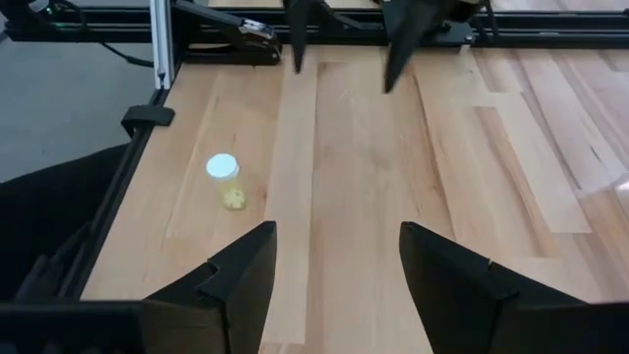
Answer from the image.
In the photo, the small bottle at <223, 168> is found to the left of the gripper.
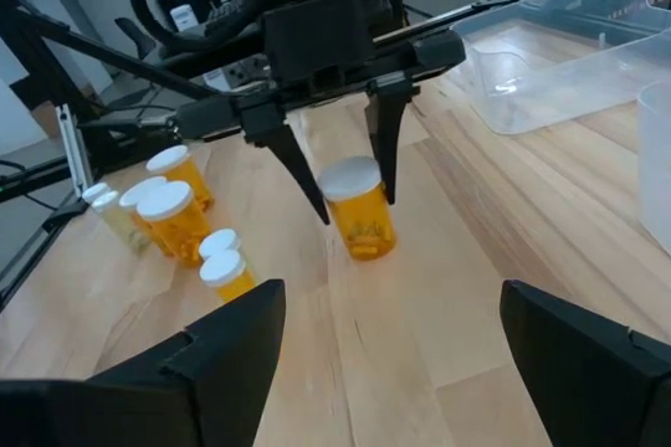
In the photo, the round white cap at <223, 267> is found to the left of the gripper.
